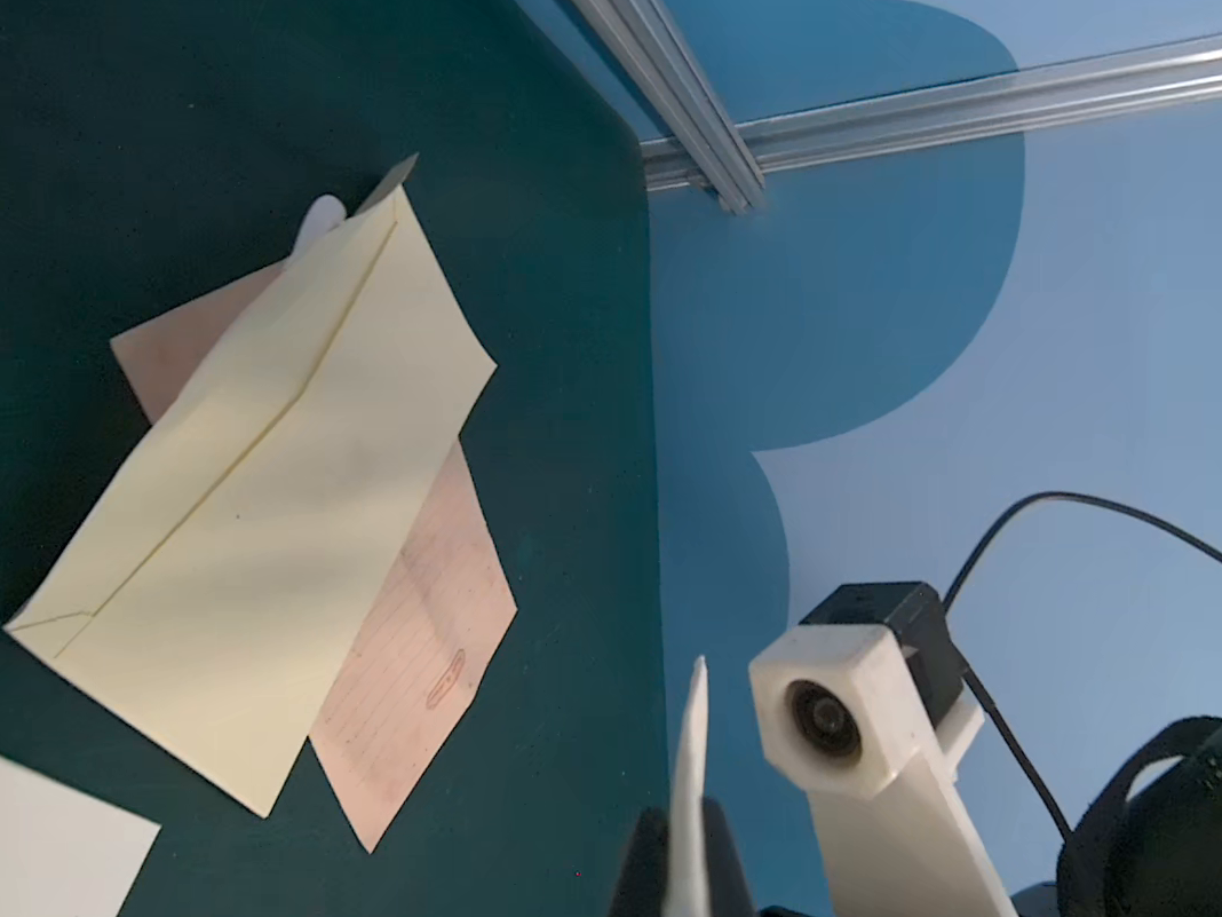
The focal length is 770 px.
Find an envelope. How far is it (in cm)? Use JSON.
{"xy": [199, 608], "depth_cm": 24.0}
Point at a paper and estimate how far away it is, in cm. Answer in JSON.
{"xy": [443, 613], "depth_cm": 35.8}
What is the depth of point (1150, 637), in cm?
55.9
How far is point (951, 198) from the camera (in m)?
0.627
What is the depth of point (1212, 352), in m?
0.562
